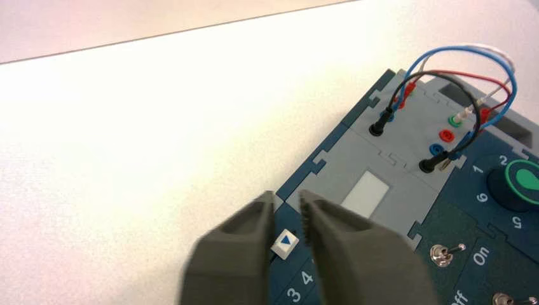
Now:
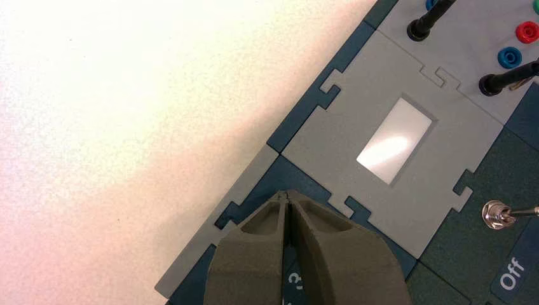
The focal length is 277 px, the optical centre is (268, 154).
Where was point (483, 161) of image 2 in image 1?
[427, 216]
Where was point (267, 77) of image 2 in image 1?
[275, 158]
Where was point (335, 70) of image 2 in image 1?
[323, 150]
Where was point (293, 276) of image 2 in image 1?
[290, 291]
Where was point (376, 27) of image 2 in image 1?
[349, 126]
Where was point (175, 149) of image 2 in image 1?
[200, 206]
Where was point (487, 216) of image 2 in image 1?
[434, 257]
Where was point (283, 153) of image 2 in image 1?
[286, 201]
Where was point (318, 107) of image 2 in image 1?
[311, 172]
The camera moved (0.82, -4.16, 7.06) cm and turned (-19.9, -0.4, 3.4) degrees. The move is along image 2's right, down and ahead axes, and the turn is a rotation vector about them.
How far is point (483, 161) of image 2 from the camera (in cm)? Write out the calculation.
Match in image 1: (427, 216)
Lens distortion: small
With the camera's turn undone = (427, 216) rotated by (19.9, 0.4, -3.4) degrees = (428, 109)
Parallax in x = 428 - 483 = -55 px
Pixels from centre = 428 - 268 = 160 px
Depth = (focal length * move right - pixels from centre * move ahead) / parallax = (277 * 0.82 - 160 * 7.06) / (-55) = (227.14 - 1129.6) / (-55) = -902.46 / (-55) = 16.4 cm
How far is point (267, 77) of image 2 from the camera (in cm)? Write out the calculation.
Match in image 1: (275, 158)
Lens distortion: small
With the camera's turn undone = (275, 158) rotated by (19.9, 0.4, -3.4) degrees = (275, 58)
Parallax in y = 58 - 77 = -19 px
Pixels from centre = 58 - 154 = -96 px
Depth = (focal length * move down - pixels from centre * move ahead) / parallax = (277 * (-4.16) - (-96) * 7.06) / (-19) = (-1152.32 - (-677.76)) / (-19) = -474.56 / (-19) = 25.0 cm
